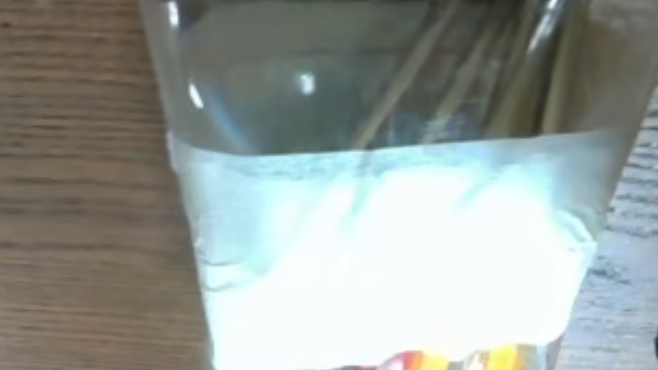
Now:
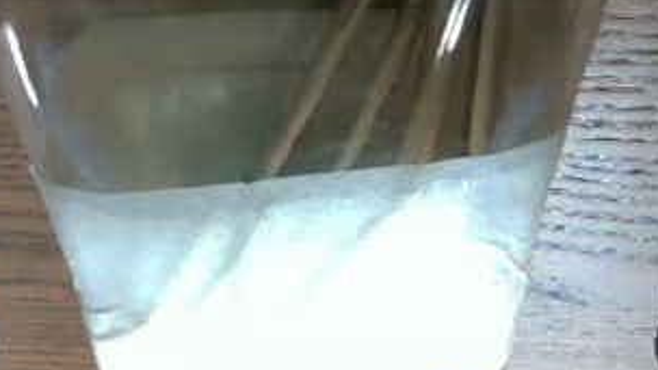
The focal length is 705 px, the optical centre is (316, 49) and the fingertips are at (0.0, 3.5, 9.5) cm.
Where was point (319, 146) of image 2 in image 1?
[407, 123]
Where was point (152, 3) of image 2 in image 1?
out of view
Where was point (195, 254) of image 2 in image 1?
[317, 213]
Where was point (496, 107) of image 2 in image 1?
[571, 92]
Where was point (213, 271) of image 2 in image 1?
[328, 230]
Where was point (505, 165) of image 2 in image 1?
[593, 143]
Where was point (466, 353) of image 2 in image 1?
[531, 315]
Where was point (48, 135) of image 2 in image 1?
[189, 103]
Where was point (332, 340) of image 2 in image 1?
[418, 298]
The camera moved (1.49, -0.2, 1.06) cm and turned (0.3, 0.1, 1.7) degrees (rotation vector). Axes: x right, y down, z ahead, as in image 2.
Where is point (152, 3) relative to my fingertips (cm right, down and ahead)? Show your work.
Same point in image 1: out of view, so can't triangulate
Depth ≈ 7.6 cm
Right of the camera = (x − centre x) × depth / focal length = (152 − 316) × 7.6 / 705 = -1.8 cm
Down from the camera = (y − centre y) × depth / focal length = (3 − 49) × 7.6 / 705 = -0.5 cm
From the fingertips = (right, down, depth) − fingertips = (-1.8, -0.5, 7.6) − (0.0, 3.5, 9.5) = (-1.8, -4.0, -1.9) cm
Is that point where the fingertips would close? no
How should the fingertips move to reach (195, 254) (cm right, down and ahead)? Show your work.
Same point in image 1: (317, 213)
Lens distortion: small
Without the rotation = (317, 213) rotated by (-0.3, -0.1, -1.7) degrees = (321, 217)
Parallax in x = 321 − 195 = 126 px
Pixels from centre = 321 − 316 = 5 px
Depth = (focal length × move right − pixels from centre × move ahead) / parallax = (705 × 1.49 − 5 × 1.06) / 126 = (1050.45 − 5.3) / 126 = 1045.15 / 126 = 8.3 cm
Right of the camera = (x − centre x) × depth / focal length = (195 − 316) × 8.3 / 705 = -1.4 cm
Down from the camera = (y − centre y) × depth / focal length = (254 − 49) × 8.3 / 705 = 2.4 cm
From the fingertips = (right, down, depth) − fingertips = (-1.4, 2.4, 8.3) − (0.0, 3.5, 9.5) = (-1.4, -1.1, -1.2) cm
Is that point where the fingertips would close? maybe
